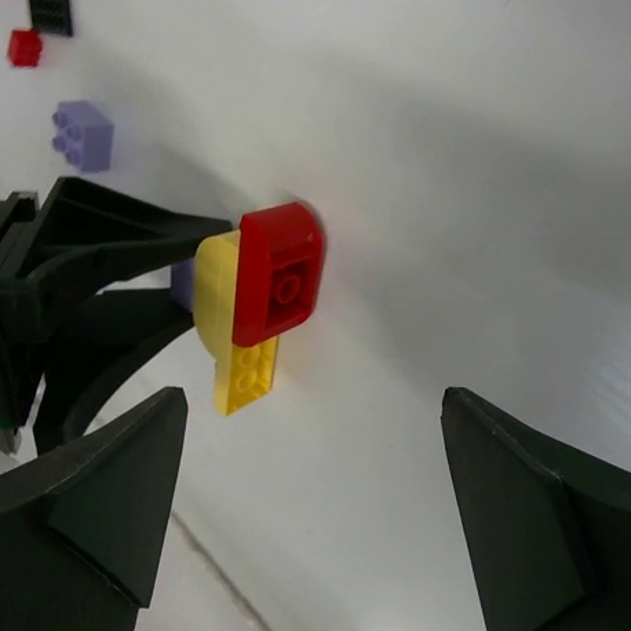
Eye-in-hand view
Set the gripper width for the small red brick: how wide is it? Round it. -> ~2 cm.
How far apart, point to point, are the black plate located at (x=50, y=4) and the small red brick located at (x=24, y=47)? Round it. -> ~4 cm.
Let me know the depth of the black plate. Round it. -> ~32 cm.
